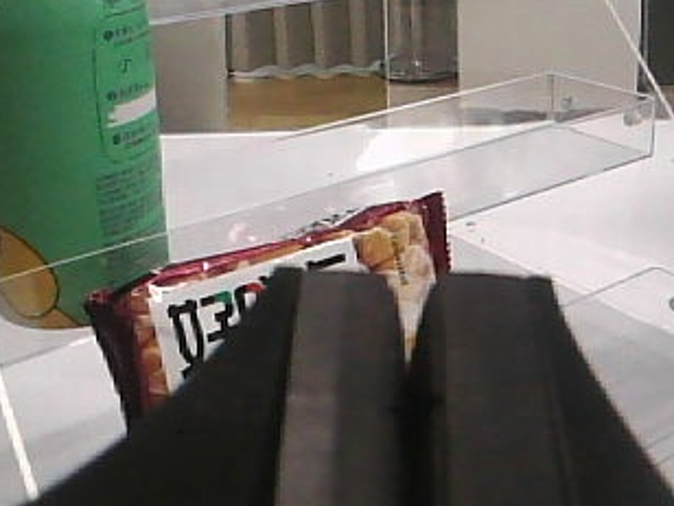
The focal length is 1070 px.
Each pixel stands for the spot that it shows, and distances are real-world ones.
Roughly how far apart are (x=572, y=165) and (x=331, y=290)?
426 millimetres

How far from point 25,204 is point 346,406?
0.308 m

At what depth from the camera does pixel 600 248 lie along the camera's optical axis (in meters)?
0.686

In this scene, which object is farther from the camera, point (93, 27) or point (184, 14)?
point (184, 14)

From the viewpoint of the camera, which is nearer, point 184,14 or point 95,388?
point 184,14

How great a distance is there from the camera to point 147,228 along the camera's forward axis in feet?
1.312

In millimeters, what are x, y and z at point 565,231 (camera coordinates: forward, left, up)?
(715, -153, 14)

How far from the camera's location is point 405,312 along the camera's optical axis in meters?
0.415

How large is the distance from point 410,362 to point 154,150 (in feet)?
0.986

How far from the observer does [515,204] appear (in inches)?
29.93

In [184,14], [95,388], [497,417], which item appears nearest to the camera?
[497,417]

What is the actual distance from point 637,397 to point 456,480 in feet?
1.525

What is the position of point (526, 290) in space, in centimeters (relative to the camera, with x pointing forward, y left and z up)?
(11.2, -2.0, -0.4)

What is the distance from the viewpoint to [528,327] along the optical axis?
0.105 m

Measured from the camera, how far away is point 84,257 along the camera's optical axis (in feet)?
1.256

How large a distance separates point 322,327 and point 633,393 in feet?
1.480

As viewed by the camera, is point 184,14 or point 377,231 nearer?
point 377,231

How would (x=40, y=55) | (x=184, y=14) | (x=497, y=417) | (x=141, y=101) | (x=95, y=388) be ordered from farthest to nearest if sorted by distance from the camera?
(x=95, y=388) → (x=184, y=14) → (x=141, y=101) → (x=40, y=55) → (x=497, y=417)

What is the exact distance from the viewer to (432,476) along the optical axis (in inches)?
3.28

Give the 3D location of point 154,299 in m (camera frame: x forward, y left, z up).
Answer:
(0.360, 0.059, -0.014)

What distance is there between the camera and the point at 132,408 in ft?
1.199

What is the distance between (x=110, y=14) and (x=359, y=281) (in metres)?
0.275

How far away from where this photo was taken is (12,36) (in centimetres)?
35.5
